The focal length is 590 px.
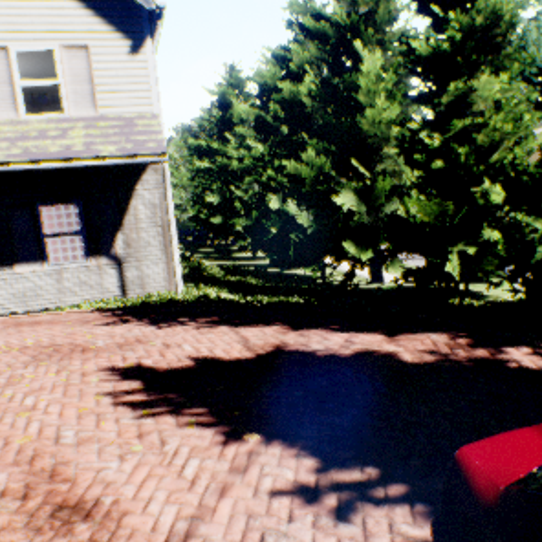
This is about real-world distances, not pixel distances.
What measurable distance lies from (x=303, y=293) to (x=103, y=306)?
16.2ft

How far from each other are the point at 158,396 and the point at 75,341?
3.78 metres

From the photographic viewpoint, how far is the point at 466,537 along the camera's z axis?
2.74 m

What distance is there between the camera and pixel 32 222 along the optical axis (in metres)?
14.4

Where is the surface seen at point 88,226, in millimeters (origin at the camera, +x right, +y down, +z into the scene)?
(-4429, -1043, 14712)

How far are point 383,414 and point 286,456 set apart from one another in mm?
1245

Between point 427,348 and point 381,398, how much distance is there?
180 cm

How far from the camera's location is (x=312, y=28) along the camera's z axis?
17761 mm

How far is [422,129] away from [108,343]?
26.4 ft

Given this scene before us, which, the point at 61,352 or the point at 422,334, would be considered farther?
the point at 61,352

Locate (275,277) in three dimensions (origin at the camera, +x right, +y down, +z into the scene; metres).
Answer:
(0.20, 0.30, 21.29)

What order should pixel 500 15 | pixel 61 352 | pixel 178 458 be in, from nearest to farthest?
pixel 178 458
pixel 61 352
pixel 500 15

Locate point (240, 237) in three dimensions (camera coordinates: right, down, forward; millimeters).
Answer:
(-1717, -1883, 34954)

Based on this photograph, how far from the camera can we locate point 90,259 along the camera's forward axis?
14795 millimetres

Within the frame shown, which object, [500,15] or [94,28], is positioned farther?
[94,28]

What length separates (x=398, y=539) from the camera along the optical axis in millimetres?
4015

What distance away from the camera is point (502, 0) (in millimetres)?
12552

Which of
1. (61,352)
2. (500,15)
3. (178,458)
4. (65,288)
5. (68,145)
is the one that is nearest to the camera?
(178,458)

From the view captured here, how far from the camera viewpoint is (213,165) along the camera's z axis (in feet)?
134

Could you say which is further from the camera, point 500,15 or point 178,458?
point 500,15

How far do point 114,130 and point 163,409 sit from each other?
31.2 ft

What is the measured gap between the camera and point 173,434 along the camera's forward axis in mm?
5566

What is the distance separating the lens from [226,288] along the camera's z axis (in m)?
15.7
